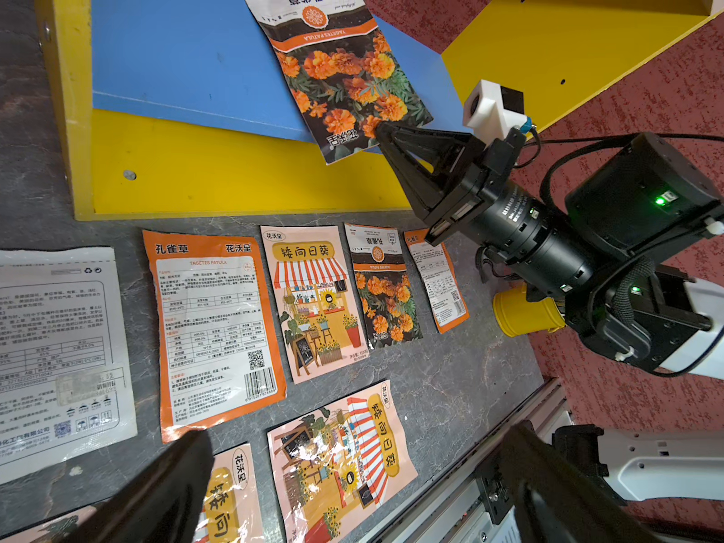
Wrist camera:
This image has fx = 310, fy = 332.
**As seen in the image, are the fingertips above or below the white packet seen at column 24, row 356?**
below

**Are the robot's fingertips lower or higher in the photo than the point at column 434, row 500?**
higher

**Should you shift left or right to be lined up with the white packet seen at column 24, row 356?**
left

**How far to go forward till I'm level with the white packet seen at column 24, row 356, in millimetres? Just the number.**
100

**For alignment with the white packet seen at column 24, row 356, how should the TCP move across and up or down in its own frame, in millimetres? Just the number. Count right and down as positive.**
-228, 57

